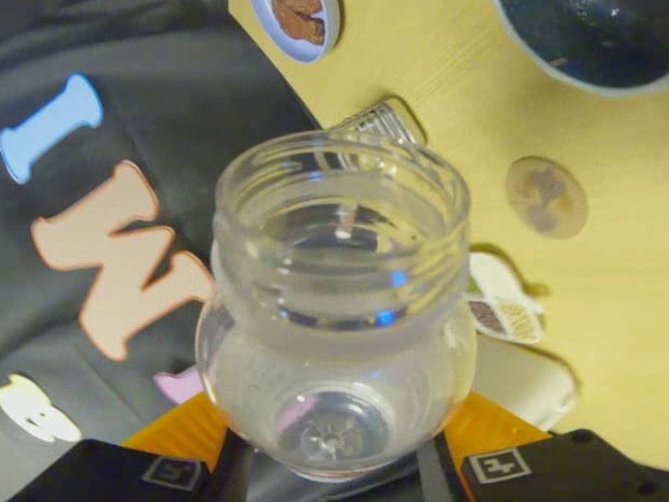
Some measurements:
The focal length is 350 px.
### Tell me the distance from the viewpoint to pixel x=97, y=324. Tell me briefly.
Looking through the camera, pixel x=97, y=324 is about 58.7cm away.

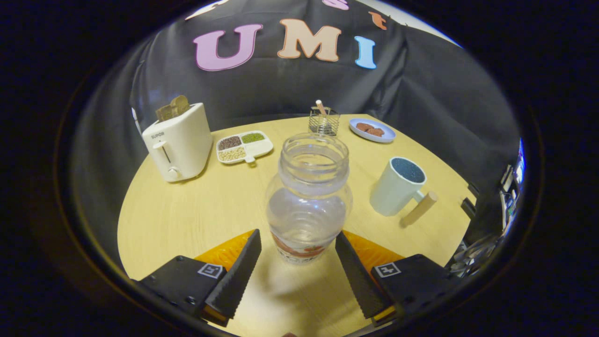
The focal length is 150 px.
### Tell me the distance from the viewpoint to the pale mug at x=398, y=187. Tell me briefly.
Looking through the camera, the pale mug at x=398, y=187 is about 21.6cm away.

